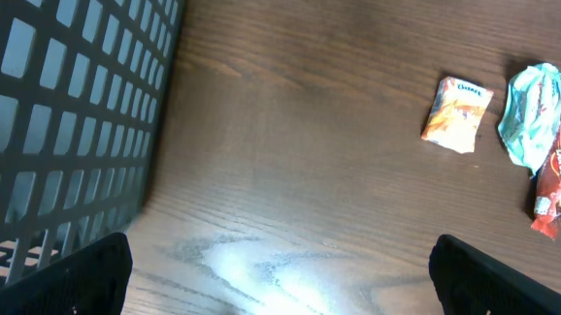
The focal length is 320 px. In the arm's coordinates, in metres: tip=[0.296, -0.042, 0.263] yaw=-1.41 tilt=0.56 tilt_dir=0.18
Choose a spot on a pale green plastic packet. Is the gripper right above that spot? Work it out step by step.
Pale green plastic packet: pixel (531, 120)
Going straight down, the gripper lands at: (279, 195)
Offset right in the image ≈ 0.264 m
Offset up in the image ≈ 0.083 m
Image right, in the arm's axes = (cos(yaw), sin(yaw)) = (cos(-1.41), sin(-1.41)) = (0.160, -0.987)
Image up, in the arm's axes = (-sin(yaw), cos(yaw)) = (0.987, 0.160)
Move = offset right × image right + offset up × image up = 0.264 × (0.160, -0.987) + 0.083 × (0.987, 0.160) = (0.124, -0.247) m
Target = tip + move = (0.296, -0.042) + (0.124, -0.247) = (0.420, -0.289) m
Distance to move = √(0.124² + (-0.247)²) = 0.276 m
Lined up (within 0.02 m)? 0.276 ≥ 0.02, so no
